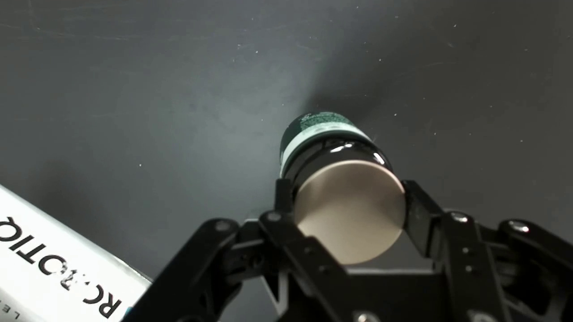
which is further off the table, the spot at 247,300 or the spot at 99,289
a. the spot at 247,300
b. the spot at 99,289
b
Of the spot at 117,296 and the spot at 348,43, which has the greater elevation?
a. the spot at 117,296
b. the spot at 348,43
a
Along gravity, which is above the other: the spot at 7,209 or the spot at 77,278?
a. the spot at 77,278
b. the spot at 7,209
a
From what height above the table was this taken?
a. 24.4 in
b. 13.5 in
b
